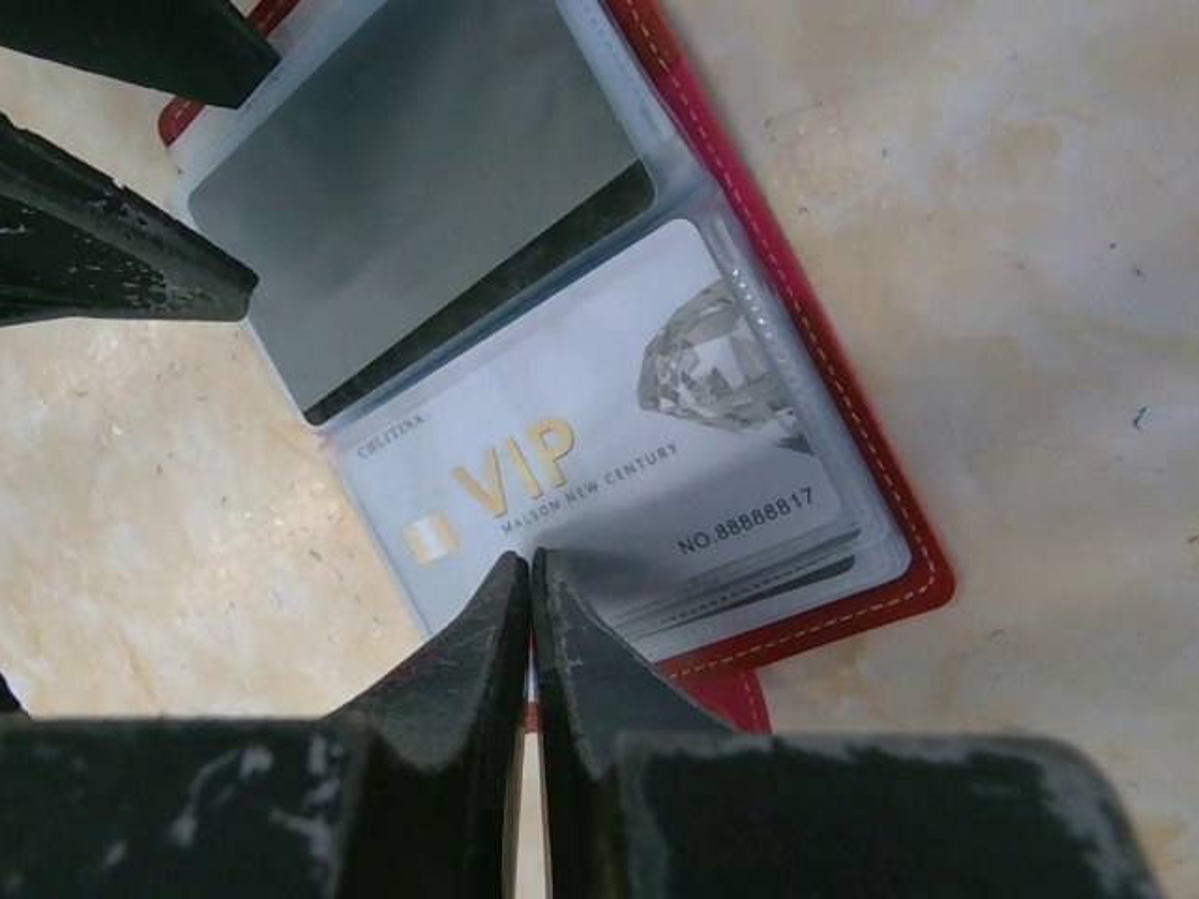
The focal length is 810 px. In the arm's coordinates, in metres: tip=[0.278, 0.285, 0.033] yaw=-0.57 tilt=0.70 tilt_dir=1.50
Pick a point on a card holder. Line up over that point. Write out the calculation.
Card holder: pixel (621, 420)
Where the gripper would land: (569, 531)
Error right in the picture ~ 0.016 m
Error up in the picture ~ 0.029 m
Picture right, in the arm's axes = (cos(yaw), sin(yaw)) = (cos(-0.57), sin(-0.57)) = (0.842, -0.540)
Picture up, in the arm's axes = (-sin(yaw), cos(yaw)) = (0.540, 0.842)
Move = error right * picture right + error up * picture up = 0.016 * (0.842, -0.540) + 0.029 * (0.540, 0.842) = (0.029, 0.016) m
Target = tip + move = (0.278, 0.285) + (0.029, 0.016) = (0.307, 0.301) m
Distance to move = sqrt(0.029**2 + 0.016**2) = 0.033 m
Lined up to begin with (within 0.02 m)? 0.033 >= 0.02, so no
